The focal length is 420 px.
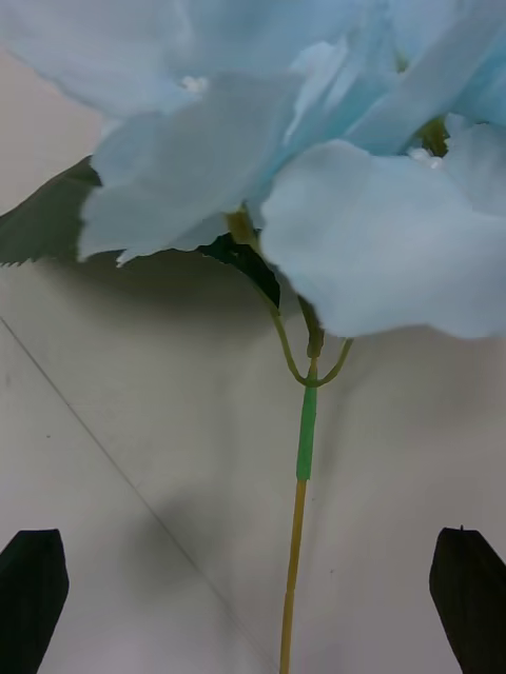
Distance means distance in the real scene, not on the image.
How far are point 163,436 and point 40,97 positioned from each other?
5.41 inches

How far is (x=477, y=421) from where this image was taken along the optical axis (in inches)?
6.69

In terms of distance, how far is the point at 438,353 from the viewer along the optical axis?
171mm

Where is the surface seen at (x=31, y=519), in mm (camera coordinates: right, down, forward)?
(-73, 61, 136)

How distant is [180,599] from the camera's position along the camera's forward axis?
141 millimetres

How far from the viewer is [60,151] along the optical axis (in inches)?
6.11

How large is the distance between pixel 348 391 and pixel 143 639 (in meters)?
0.11

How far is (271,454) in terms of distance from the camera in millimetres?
153

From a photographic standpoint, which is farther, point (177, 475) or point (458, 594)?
point (177, 475)

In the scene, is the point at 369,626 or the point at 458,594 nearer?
the point at 458,594

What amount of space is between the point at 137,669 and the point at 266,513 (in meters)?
0.07

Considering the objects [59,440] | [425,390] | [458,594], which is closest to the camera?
[458,594]

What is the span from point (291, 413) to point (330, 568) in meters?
0.06

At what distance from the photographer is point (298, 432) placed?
156 millimetres

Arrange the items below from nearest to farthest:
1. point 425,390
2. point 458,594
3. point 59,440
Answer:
point 458,594
point 59,440
point 425,390

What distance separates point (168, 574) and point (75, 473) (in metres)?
0.05

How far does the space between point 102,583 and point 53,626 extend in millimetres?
46

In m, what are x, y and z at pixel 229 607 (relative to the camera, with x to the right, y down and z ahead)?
(-0.008, 0.095, 0.143)

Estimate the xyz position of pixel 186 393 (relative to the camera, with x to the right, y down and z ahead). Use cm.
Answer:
(-2.4, 2.0, 15.1)

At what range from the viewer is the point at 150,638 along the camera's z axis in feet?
0.45

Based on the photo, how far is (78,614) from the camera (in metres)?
0.14

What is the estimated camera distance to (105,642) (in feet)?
0.44

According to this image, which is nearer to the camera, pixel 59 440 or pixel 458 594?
pixel 458 594
